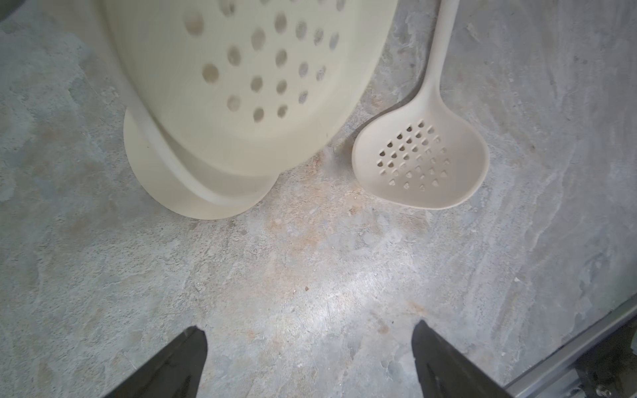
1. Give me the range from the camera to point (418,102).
It's 23.2 cm away.
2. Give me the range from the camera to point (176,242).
It's 20.1 cm away.
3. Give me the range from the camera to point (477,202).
It's 25.0 cm away.
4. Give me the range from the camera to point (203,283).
It's 20.6 cm away.
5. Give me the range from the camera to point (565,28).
It's 25.8 cm away.
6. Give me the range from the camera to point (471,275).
It's 25.2 cm away.
